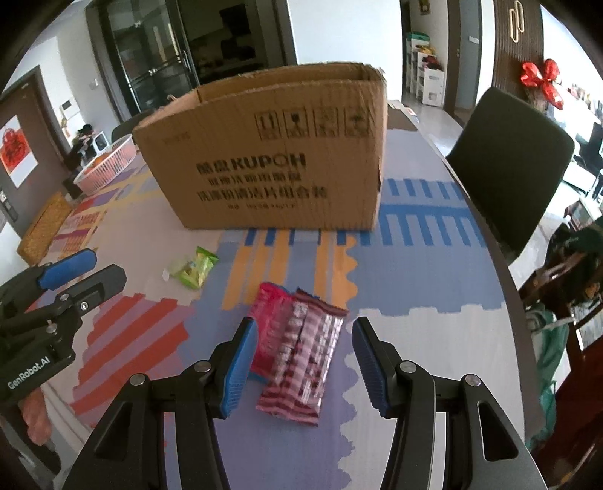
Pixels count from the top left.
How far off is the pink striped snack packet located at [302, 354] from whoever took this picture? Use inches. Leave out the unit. 6.0
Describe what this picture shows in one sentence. A black gripper with blue pads reaches over a table with a colourful patterned cover, where a few small wrapped snacks lie in front of an open cardboard box.
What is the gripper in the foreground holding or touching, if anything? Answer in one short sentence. The gripper's jaws are open and it isn't holding anything.
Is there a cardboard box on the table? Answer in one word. Yes
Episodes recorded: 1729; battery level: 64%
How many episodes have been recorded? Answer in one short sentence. 1729 episodes have been recorded.
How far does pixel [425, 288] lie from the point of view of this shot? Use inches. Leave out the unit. 7.4
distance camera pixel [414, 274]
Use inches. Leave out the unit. 7.8
